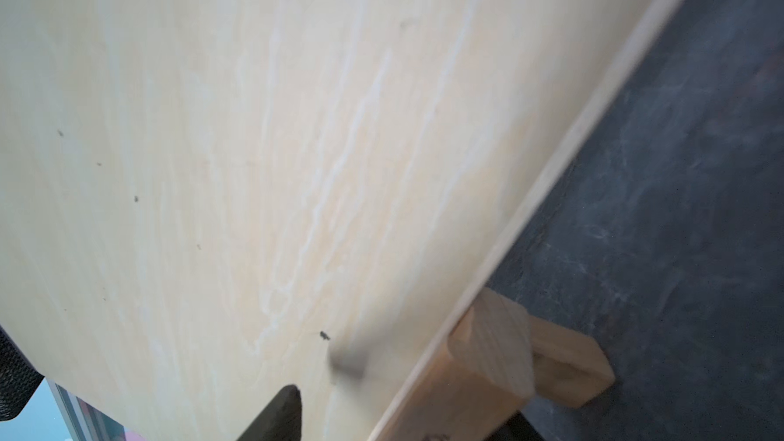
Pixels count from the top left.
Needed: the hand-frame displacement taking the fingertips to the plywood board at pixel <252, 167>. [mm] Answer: 34 left / 71 up / 6 forward
